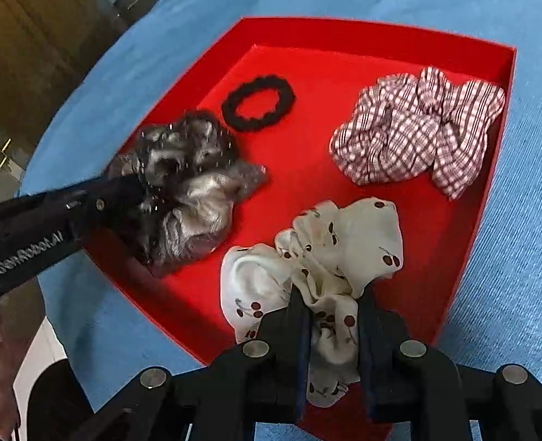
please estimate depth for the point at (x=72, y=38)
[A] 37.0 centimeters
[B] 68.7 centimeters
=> B
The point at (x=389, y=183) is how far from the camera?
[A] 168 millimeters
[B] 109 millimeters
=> A
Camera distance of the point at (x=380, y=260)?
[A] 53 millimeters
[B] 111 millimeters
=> B
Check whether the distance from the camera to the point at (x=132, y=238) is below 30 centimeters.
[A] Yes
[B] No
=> A
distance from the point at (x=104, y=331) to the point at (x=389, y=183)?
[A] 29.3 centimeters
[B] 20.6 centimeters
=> B
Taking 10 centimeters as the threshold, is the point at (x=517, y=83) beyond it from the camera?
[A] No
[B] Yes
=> B
